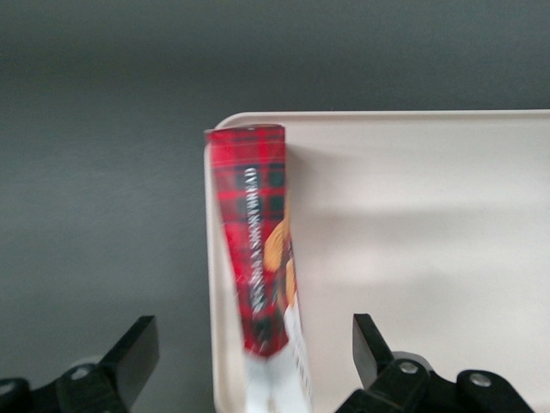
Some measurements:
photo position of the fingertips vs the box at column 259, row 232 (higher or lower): Lower.
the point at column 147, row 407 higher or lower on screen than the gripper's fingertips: Lower.
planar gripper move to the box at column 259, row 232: Right: 2mm, then up: 35mm.
